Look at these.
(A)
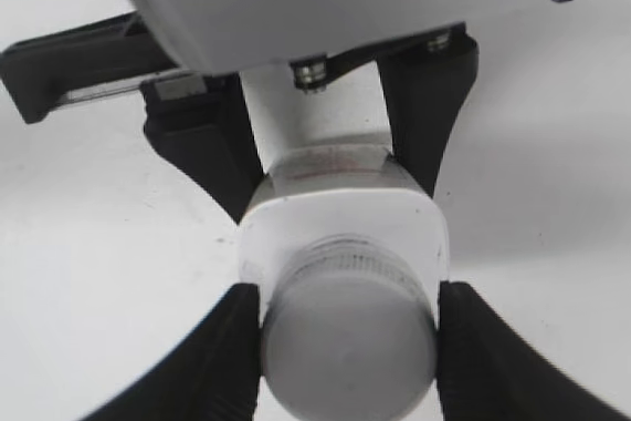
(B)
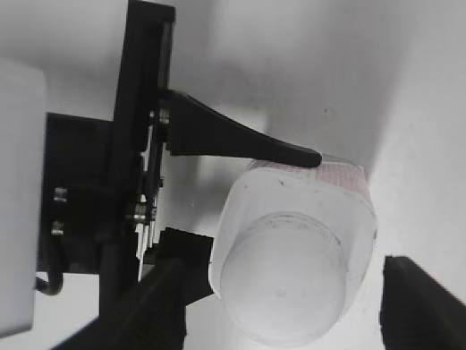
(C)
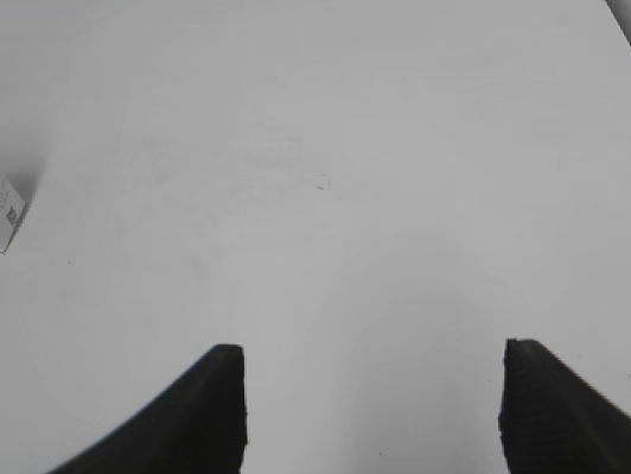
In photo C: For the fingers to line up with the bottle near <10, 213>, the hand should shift 26.9 cm to the left.
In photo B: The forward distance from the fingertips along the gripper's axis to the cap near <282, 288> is 0.9 cm.
